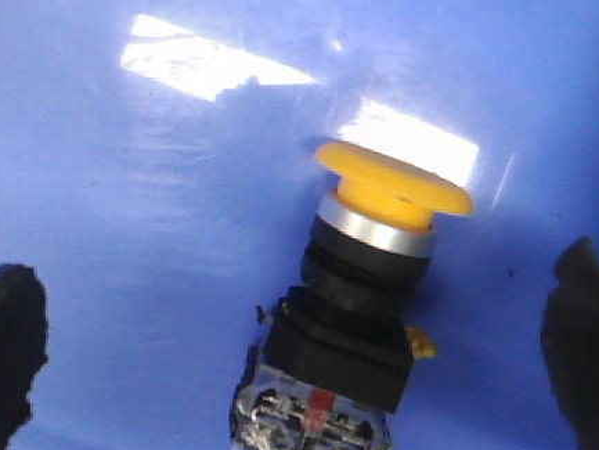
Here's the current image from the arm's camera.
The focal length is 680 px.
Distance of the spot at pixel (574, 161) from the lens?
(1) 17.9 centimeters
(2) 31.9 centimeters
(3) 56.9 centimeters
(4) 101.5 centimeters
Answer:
(1)
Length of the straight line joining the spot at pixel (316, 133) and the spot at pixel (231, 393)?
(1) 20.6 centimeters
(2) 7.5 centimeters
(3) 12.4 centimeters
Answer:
(2)
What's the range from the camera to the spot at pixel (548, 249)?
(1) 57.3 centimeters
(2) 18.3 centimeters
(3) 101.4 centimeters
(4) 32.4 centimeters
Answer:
(2)
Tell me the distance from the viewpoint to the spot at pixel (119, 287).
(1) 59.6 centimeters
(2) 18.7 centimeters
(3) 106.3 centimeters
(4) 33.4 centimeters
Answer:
(2)
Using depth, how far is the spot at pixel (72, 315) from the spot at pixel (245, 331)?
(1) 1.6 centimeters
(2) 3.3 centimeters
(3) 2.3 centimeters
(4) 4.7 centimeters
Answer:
(4)
